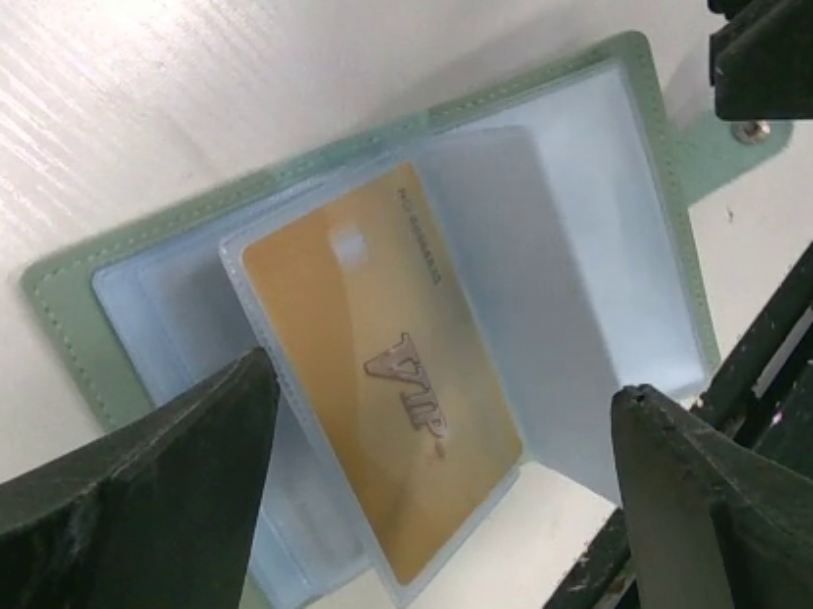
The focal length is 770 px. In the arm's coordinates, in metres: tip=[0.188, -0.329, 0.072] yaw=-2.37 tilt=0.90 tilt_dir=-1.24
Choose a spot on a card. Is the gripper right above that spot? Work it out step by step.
Card: pixel (357, 282)
Spot straight below the gripper: (394, 382)
Gap right in the image ≈ -0.007 m
Gap up in the image ≈ 0.023 m
Image right, in the arm's axes = (cos(yaw), sin(yaw)) = (cos(-2.37), sin(-2.37)) = (-0.717, -0.697)
Image up, in the arm's axes = (-sin(yaw), cos(yaw)) = (0.697, -0.717)
Move = gap right × image right + gap up × image up = -0.007 × (-0.717, -0.697) + 0.023 × (0.697, -0.717) = (0.021, -0.012) m
Target = tip + move = (0.188, -0.329) + (0.021, -0.012) = (0.209, -0.341) m
Distance to move = √(0.021² + (-0.012)²) = 0.024 m
Lined up (within 0.02 m)? 0.024 ≥ 0.02, so no
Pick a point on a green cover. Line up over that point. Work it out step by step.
Green cover: pixel (61, 279)
Spot straight below the gripper: (394, 382)
Gap right in the image ≈ -0.065 m
Gap up in the image ≈ 0.024 m
Image right, in the arm's axes = (cos(yaw), sin(yaw)) = (cos(-2.37), sin(-2.37)) = (-0.717, -0.697)
Image up, in the arm's axes = (-sin(yaw), cos(yaw)) = (0.697, -0.717)
Move = gap right × image right + gap up × image up = -0.065 × (-0.717, -0.697) + 0.024 × (0.697, -0.717) = (0.063, 0.028) m
Target = tip + move = (0.188, -0.329) + (0.063, 0.028) = (0.251, -0.301) m
Distance to move = √(0.063² + 0.028²) = 0.069 m
Lined up before moving (within 0.02 m)? 0.069 ≥ 0.02, so no
